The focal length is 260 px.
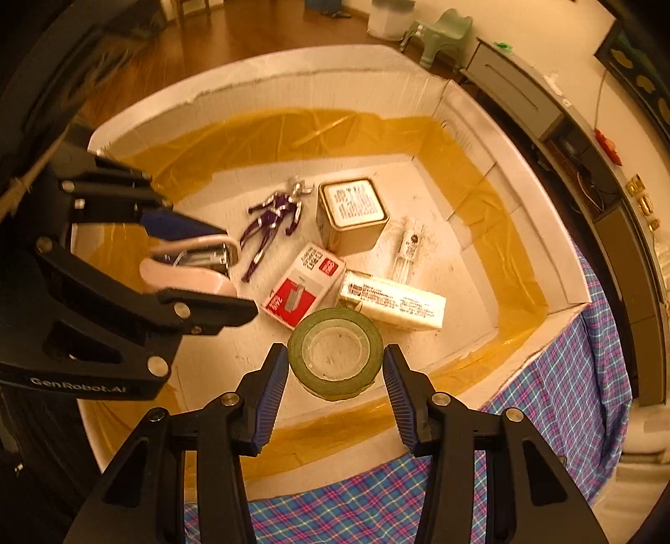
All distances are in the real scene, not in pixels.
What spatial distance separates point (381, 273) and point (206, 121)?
20.0cm

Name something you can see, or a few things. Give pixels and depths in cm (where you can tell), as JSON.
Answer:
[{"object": "checked cloth", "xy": [578, 377]}, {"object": "green tape roll", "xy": [335, 352], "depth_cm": 11.6}]

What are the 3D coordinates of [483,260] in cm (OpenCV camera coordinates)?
(14.7, -2.4, 22.5)

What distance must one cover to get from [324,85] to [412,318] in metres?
0.201

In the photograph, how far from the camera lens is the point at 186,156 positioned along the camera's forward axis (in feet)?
0.532

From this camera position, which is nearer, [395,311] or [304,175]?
[395,311]

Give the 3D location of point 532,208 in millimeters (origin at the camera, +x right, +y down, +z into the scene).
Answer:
(151, -58, 148)

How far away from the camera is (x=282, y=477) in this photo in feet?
0.279

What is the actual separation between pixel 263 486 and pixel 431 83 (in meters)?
0.311

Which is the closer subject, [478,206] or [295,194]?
[478,206]

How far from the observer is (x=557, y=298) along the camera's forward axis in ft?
0.481

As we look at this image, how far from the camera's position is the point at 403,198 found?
266mm

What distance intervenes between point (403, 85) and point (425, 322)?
0.209m

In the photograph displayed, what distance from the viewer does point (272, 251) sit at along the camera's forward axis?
238 millimetres

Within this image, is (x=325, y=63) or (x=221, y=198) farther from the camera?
(x=325, y=63)

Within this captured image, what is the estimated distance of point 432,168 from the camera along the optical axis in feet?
0.806

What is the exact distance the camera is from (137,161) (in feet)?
0.446

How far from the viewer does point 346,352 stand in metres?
0.116
